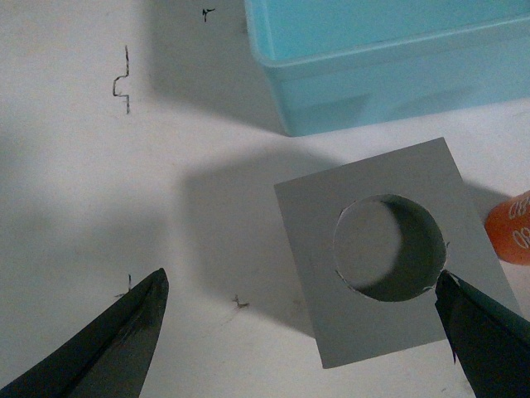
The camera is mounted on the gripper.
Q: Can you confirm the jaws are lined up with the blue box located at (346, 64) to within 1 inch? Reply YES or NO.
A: NO.
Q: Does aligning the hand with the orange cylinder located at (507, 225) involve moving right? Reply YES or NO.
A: YES.
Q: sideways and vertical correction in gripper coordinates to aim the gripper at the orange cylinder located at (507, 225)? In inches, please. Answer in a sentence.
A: Shift 5.4 inches to the right and 1.6 inches down.
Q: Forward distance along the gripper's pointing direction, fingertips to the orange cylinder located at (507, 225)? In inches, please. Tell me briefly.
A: About 3.5 inches, forward only.
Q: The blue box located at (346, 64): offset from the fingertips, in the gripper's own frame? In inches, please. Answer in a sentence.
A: The TCP reaches the blue box located at (346, 64) after a tool-frame translation of 1.3 inches to the right, 1.9 inches up and 3.9 inches forward.
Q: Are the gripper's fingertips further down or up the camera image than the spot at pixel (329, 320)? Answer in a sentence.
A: The gripper's fingertips are further up in the camera image.
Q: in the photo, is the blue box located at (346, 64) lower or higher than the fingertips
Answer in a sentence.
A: In the photo, the blue box located at (346, 64) appears higher than the fingertips.
